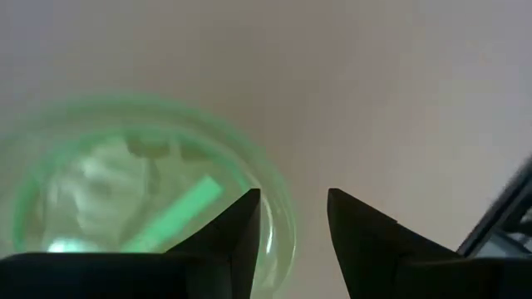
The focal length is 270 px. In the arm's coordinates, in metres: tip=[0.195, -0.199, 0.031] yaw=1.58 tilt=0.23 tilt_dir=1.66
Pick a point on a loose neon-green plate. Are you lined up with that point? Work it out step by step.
Loose neon-green plate: at (142, 195)
Spot straight below the gripper: (266, 157)
Gap right in the picture ≈ -0.070 m
Gap up in the picture ≈ -0.016 m
Picture right, in the arm's axes = (cos(yaw), sin(yaw)) = (cos(1.58), sin(1.58)) = (-0.009, 1.000)
Picture up, in the arm's axes = (-sin(yaw), cos(yaw)) = (-1.000, -0.009)
Move = gap right × picture right + gap up × picture up = -0.070 × (-0.009, 1.000) + (-0.016) × (-1.000, -0.009) = (0.017, -0.070) m
New position = tip + move = (0.195, -0.199) + (0.017, -0.070) = (0.212, -0.269) m
Distance to move = √(0.017² + (-0.070)²) = 0.072 m
Lined up (within 0.02 m)? 0.072 ≥ 0.02, so no
